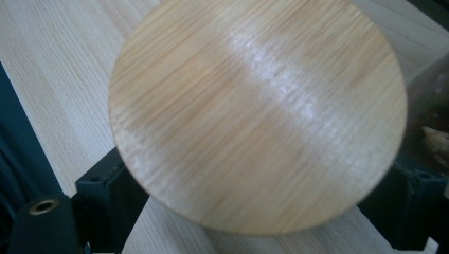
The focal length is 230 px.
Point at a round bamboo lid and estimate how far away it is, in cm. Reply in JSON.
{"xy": [259, 114], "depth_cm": 5.0}
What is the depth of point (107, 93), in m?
0.152
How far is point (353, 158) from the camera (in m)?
0.046
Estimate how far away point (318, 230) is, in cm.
11.8
